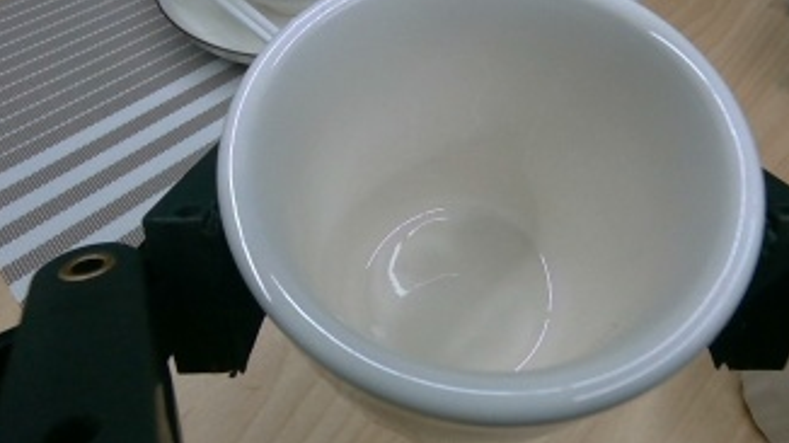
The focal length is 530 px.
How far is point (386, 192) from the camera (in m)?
0.12
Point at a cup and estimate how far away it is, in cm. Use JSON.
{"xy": [487, 187], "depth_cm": 12.9}
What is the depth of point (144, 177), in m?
0.28
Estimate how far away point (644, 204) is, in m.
0.10
